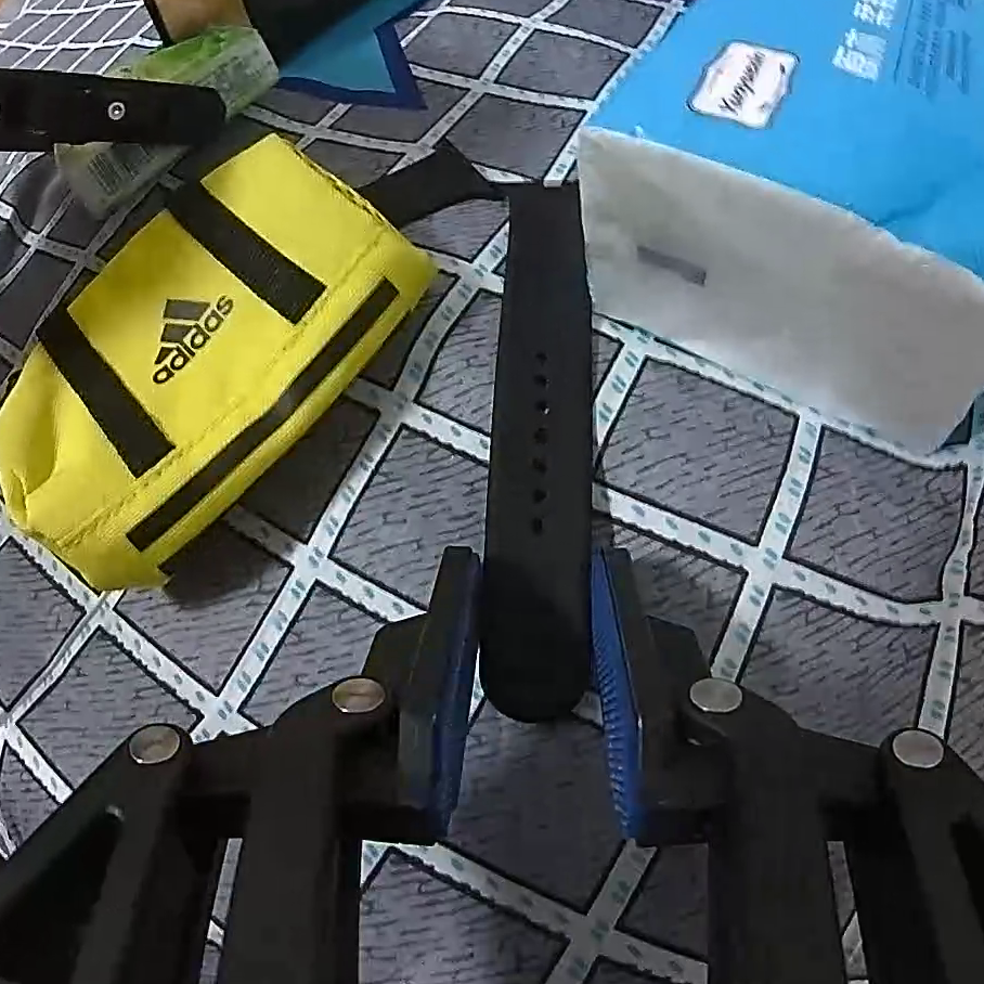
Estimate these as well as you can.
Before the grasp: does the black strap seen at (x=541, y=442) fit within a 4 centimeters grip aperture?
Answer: Yes
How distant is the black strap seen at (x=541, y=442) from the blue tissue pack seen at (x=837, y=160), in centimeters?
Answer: About 7.9 centimeters apart.
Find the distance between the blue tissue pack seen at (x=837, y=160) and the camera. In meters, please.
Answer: Maybe 0.101 meters.
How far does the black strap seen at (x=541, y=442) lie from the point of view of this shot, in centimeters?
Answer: I'd estimate 13.6 centimeters.
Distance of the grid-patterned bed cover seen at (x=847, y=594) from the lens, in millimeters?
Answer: Estimated at 118 millimeters.
